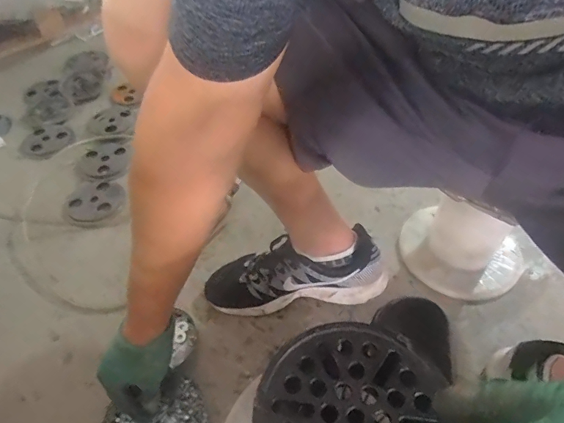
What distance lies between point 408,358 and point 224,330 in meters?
0.406

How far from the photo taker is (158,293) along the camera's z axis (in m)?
0.442

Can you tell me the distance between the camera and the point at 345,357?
0.305 meters

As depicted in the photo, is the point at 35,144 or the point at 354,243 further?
the point at 35,144

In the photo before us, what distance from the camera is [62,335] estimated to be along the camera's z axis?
2.118ft

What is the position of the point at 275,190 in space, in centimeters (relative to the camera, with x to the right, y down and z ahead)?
(-0.8, -2.6, 52.5)

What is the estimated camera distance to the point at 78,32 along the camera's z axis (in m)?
1.328

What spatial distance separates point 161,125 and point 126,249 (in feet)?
1.290

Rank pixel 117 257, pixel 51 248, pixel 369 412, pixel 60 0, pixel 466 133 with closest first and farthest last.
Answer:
1. pixel 369 412
2. pixel 466 133
3. pixel 117 257
4. pixel 51 248
5. pixel 60 0

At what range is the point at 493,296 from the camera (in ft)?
2.218

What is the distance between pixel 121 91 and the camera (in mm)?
1099

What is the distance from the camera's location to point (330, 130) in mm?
451

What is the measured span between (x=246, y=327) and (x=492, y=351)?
37.3cm

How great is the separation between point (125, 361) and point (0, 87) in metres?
1.072

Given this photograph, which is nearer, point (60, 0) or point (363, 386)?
point (363, 386)

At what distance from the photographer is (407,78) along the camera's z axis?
398 mm

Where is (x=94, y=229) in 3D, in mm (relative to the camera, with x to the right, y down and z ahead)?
(-364, 36, 792)

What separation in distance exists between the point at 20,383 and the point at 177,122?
19.86 inches

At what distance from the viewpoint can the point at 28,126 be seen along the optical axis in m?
1.016

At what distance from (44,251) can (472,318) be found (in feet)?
2.495

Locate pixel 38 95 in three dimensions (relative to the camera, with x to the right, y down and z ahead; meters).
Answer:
(-0.641, -0.305, 1.078)

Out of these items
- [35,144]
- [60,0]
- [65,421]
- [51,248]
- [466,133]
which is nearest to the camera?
[466,133]

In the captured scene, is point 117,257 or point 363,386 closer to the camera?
point 363,386
